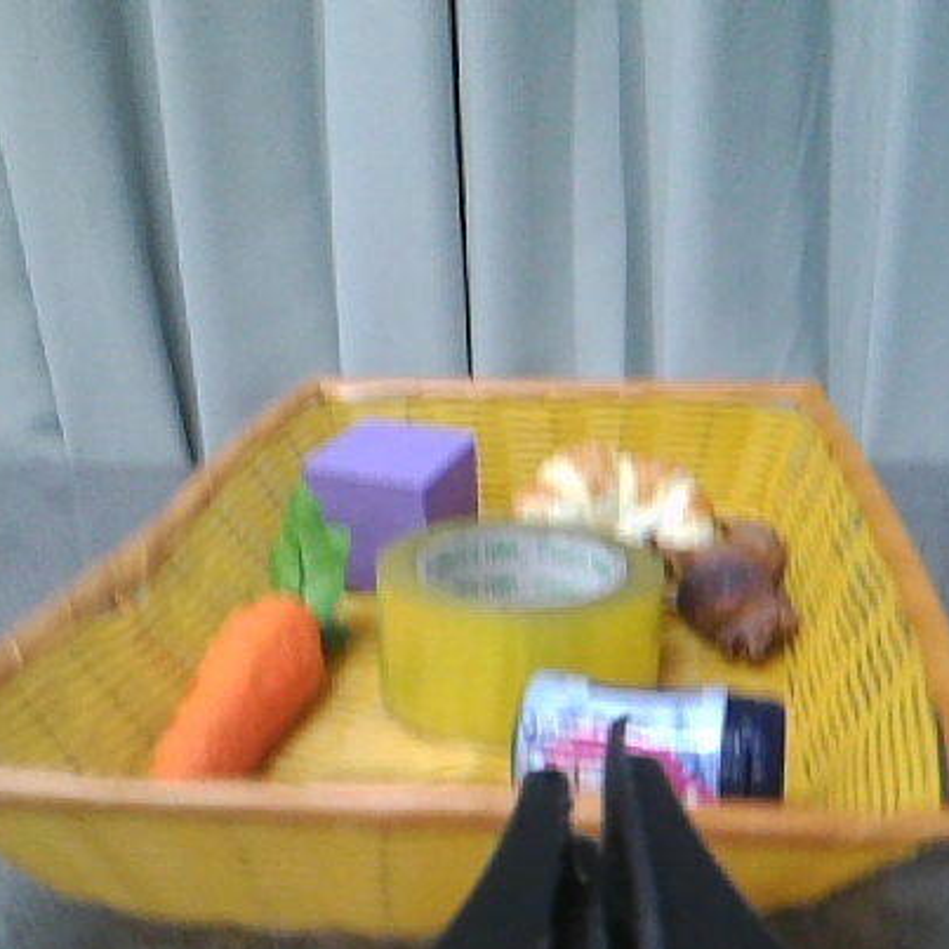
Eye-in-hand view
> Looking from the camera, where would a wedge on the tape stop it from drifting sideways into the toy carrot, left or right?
left
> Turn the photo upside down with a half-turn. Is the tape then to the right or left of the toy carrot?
left
